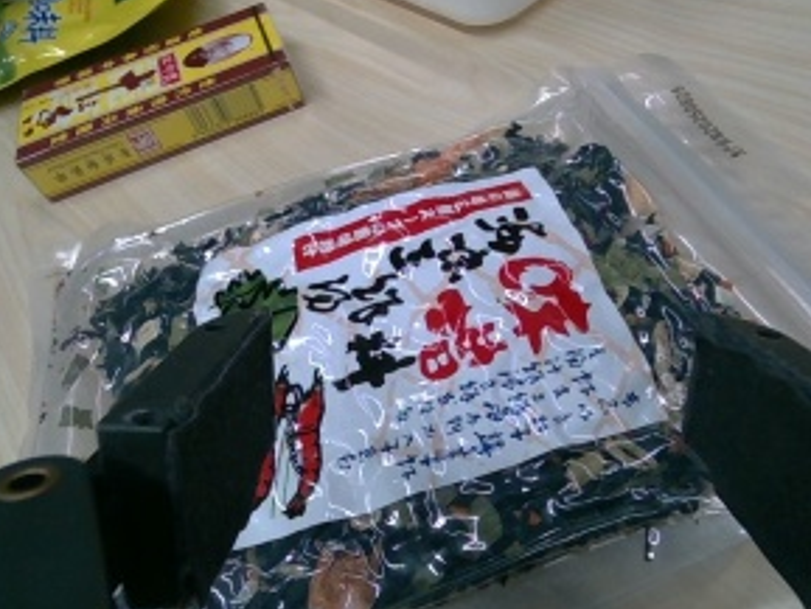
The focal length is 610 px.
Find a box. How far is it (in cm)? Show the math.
Pixel: (203, 82)
Opposite edges: (17, 154), (285, 53)
Apparent size = √((285 - 17)² + (154 - 53)²) = 286 px
Physical size ≈ 11.9 cm
Depth = focal length · physical size / apparent size = 610 · 11.9 / 286 = 25.4 cm
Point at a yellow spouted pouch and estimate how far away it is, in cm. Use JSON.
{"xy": [18, 23], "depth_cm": 33.3}
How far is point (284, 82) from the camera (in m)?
0.263
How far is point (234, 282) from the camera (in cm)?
19.7
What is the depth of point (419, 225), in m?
0.193
